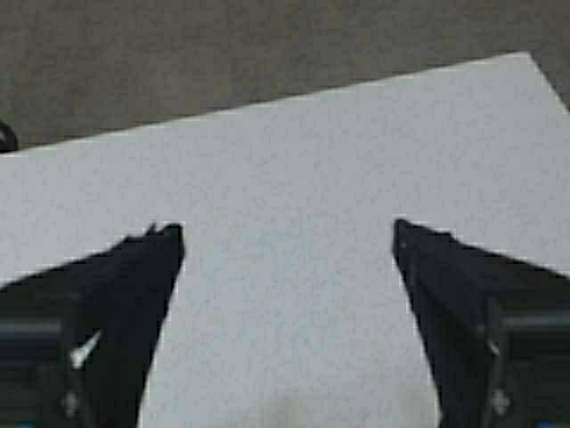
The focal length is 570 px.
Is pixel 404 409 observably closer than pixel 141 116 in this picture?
Yes

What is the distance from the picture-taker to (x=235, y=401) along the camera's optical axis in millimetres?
445

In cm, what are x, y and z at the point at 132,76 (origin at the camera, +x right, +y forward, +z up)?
(-55.7, 179.2, 39.6)

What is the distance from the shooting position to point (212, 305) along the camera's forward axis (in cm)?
50.4

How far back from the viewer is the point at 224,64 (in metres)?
1.77

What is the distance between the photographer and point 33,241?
0.59 m

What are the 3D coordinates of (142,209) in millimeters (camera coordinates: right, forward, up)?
(-173, 592, -8)

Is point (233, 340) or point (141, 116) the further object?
point (141, 116)

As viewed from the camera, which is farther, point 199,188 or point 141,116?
point 141,116

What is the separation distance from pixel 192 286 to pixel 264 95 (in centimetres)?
121.6

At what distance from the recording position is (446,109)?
0.62 metres

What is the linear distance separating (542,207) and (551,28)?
1.46m

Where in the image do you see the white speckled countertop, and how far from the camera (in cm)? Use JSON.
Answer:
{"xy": [294, 160], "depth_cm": 60.3}

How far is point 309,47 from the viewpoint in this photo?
70.56 inches

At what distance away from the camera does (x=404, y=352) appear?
450 millimetres

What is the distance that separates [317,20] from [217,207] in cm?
143.7

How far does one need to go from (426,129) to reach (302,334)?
0.26 metres

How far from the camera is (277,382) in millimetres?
450
